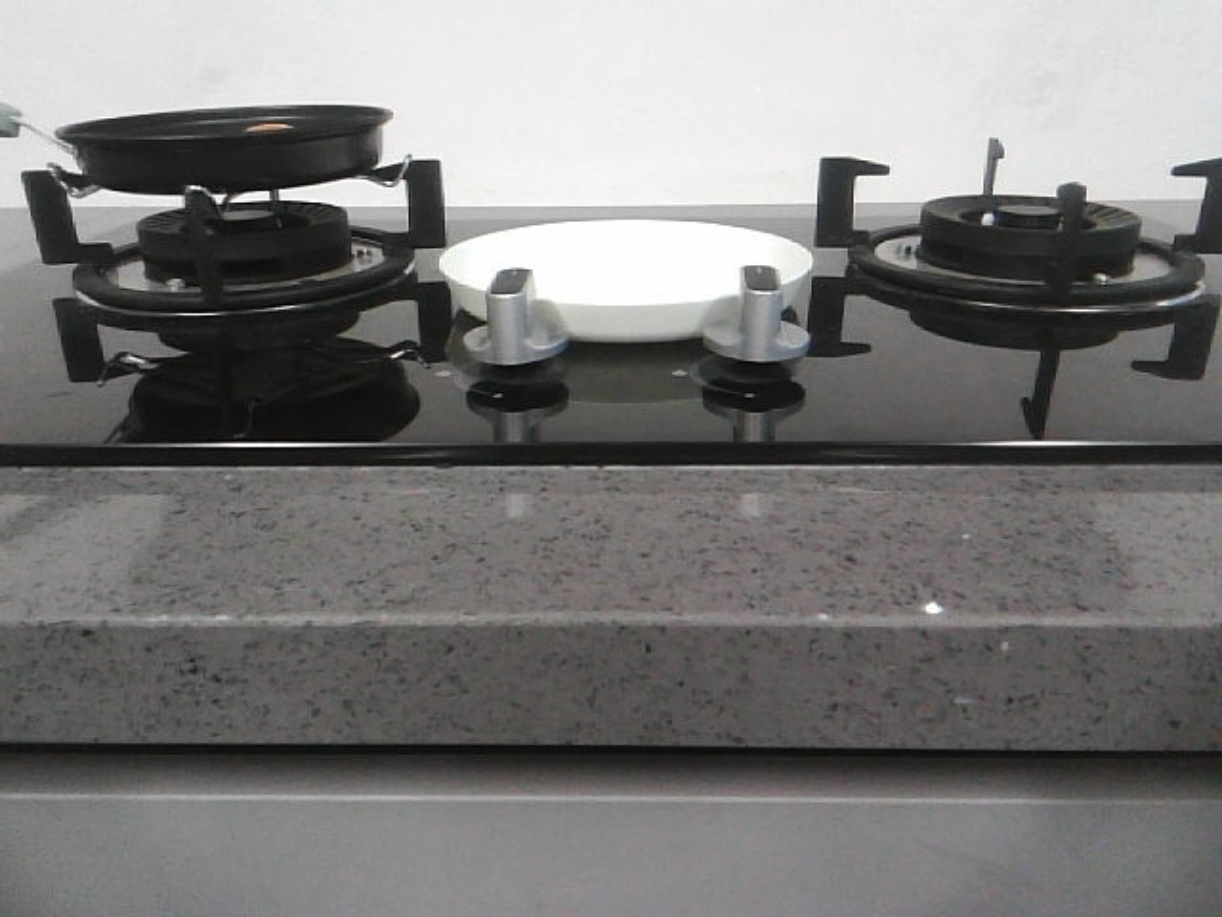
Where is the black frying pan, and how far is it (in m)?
(189, 148), 0.429 m
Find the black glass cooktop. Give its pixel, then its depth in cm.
(579, 337), 39.7 cm
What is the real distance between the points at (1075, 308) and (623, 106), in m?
0.434
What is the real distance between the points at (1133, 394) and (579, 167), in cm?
52.8
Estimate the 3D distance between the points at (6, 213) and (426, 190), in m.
0.501
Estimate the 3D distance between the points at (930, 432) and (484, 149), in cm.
46.5
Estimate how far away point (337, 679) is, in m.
0.240
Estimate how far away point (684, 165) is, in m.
0.772
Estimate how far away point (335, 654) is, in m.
0.237
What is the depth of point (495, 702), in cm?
24.2
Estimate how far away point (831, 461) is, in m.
0.310
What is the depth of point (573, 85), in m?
0.754
